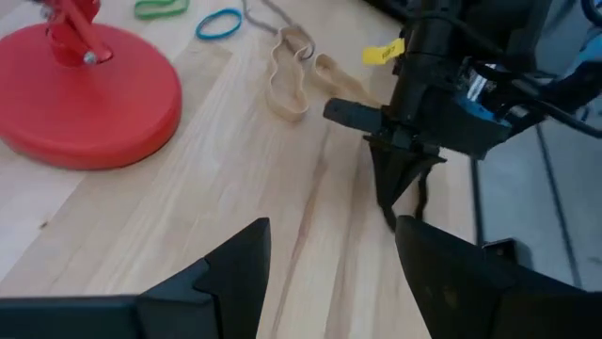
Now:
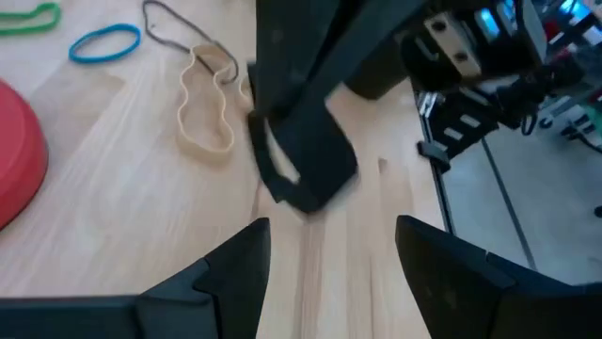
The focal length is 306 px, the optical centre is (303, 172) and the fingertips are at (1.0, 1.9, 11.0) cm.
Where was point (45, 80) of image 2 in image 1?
[182, 51]
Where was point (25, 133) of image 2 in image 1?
[175, 87]
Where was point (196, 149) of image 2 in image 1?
[280, 109]
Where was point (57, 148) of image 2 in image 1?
[191, 100]
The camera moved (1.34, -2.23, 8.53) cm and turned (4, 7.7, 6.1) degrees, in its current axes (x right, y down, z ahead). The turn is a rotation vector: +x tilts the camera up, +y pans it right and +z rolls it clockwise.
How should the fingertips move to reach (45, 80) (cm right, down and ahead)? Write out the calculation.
Same point in image 1: (182, 51)
Lens distortion: small
Without the rotation = (182, 51) rotated by (-4, -7.7, -6.1) degrees = (123, 84)
Parallax in x = 123 - 45 = 78 px
Pixels from centre = 123 - 303 = -180 px
Depth = (focal length * move right - pixels from centre * move ahead) / parallax = (306 * 1.34 - (-180) * 8.53) / 78 = (410.04 - (-1535.4)) / 78 = 1945.44 / 78 = 24.9 cm
Right of the camera: about -21.3 cm
Down from the camera: about -7.7 cm
Offset = (right, down, depth) - fingertips = (-21.3, -7.7, 24.9) - (1.0, 1.9, 11.0) = (-22.3, -9.6, 13.9) cm
If I closed now, would that point be between the fingertips? no
